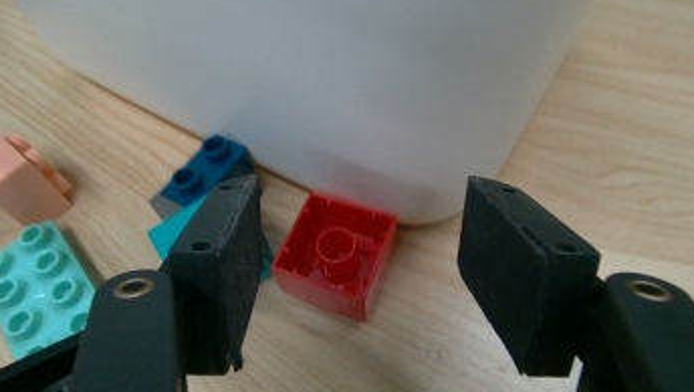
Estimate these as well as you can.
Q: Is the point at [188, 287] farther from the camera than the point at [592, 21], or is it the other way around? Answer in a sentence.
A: The point at [592, 21] is more distant.
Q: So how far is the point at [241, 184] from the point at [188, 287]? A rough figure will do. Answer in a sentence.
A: My estimate is 3 centimetres.
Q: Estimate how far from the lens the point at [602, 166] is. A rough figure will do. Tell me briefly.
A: Somewhere near 18 centimetres.
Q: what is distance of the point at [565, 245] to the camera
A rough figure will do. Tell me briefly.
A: Close to 8 centimetres.
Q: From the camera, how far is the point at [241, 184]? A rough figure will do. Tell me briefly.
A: 10 centimetres from the camera.
